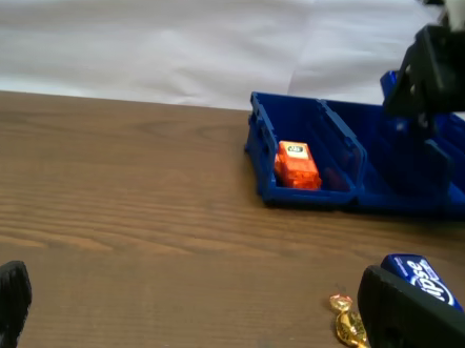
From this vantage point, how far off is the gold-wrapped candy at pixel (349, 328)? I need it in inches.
Seen from the camera, the gold-wrapped candy at pixel (349, 328) lies at a depth of 10.4 in.
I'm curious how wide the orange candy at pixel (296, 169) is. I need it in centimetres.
To grasp the orange candy at pixel (296, 169), the gripper must open about 4.7 cm.
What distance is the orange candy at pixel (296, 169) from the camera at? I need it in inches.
From where the picture was taken, the orange candy at pixel (296, 169) is about 15.3 in away.
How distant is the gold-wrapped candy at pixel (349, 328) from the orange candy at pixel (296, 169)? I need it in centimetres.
A string stretched from the orange candy at pixel (296, 169) to the gold-wrapped candy at pixel (349, 328) would measure 17.3 cm.
